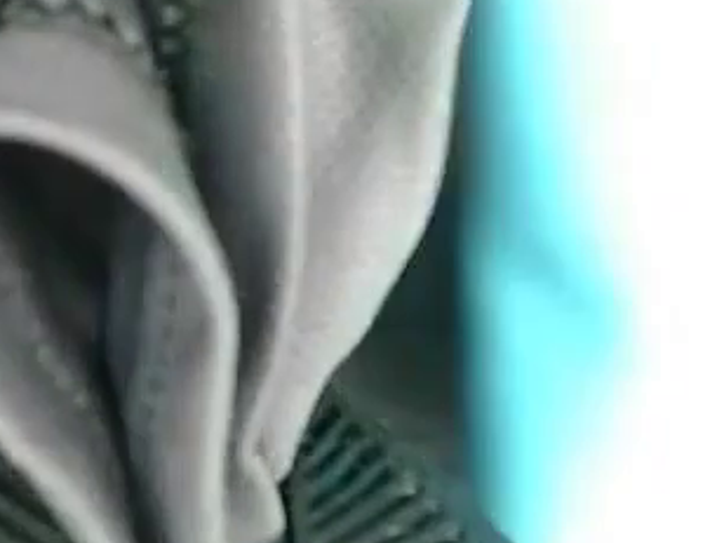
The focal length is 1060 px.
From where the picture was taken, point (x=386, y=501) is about 9.0 centimeters away.
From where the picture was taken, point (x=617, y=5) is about 15.2 centimeters away.
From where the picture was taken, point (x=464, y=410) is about 18.8 centimeters away.
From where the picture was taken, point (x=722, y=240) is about 16.5 centimeters away.
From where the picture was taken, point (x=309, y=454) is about 9.6 centimeters away.
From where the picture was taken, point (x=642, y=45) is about 15.4 centimeters away.
